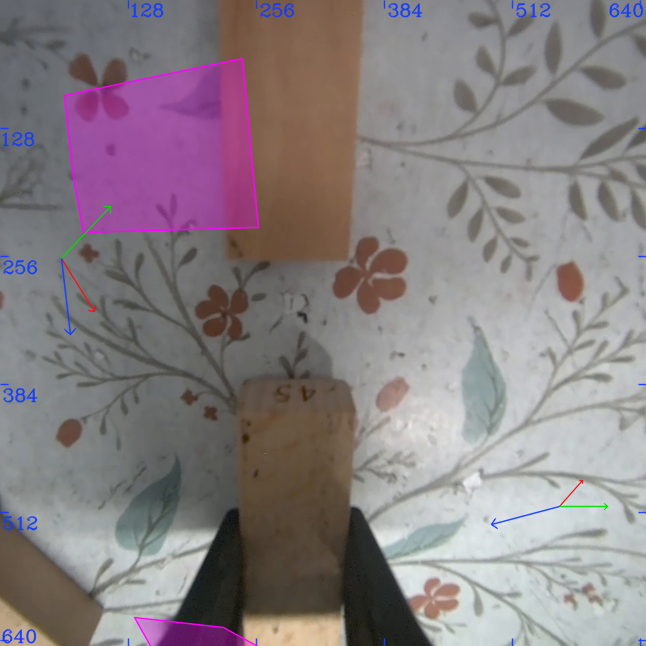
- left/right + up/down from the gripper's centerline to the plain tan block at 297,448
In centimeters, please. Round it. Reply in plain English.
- The lateral and vertical move bringing the gripper in line with the plain tan block at 297,448 is 0cm right and 3cm up.
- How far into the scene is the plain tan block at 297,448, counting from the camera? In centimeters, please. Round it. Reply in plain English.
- Measured from the camera, the plain tan block at 297,448 is 8cm away.
